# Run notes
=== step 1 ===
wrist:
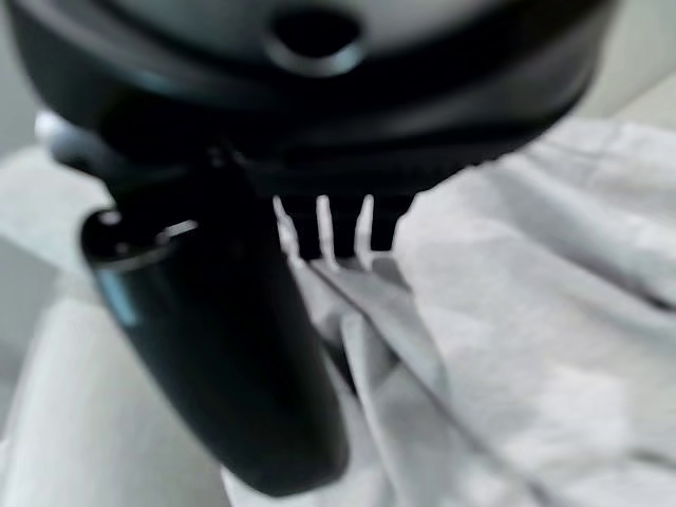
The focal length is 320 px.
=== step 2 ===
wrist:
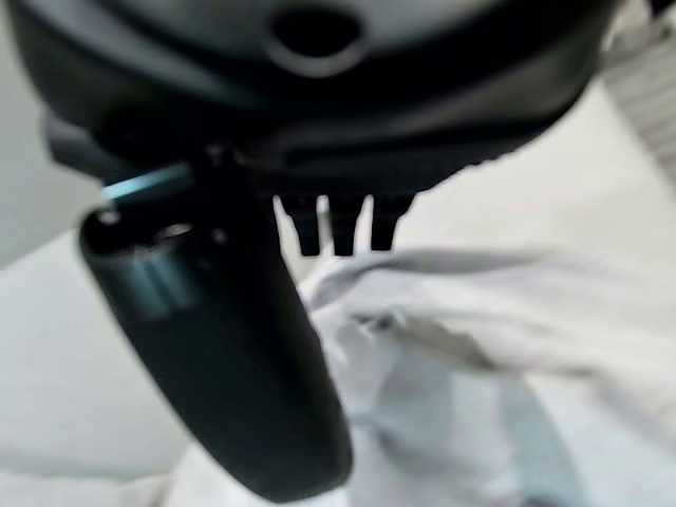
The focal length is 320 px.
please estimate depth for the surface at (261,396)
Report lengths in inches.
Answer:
3.2 in
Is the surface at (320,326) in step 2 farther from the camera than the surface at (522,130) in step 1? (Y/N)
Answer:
Y
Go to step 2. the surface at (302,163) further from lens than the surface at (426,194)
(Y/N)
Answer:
N
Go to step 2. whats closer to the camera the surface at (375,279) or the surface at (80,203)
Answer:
the surface at (375,279)
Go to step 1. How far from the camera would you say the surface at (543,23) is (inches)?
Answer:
1.9 in
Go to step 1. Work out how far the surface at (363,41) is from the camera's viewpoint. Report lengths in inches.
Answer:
1.9 in
